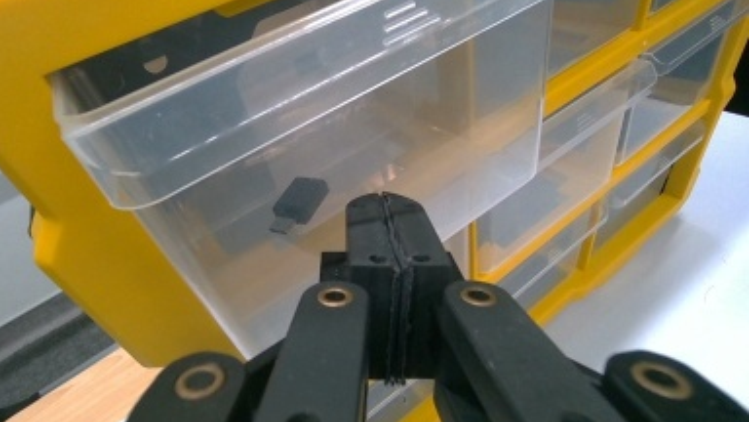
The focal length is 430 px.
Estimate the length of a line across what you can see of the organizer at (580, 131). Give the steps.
Actual span: about 13.1 cm
Edge pixels: (492, 273), (637, 62)
Apparent span = sqrt((637 - 492)^2 + (273 - 62)^2) = 256 px
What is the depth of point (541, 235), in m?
0.249
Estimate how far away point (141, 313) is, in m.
0.113
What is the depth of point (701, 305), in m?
0.315
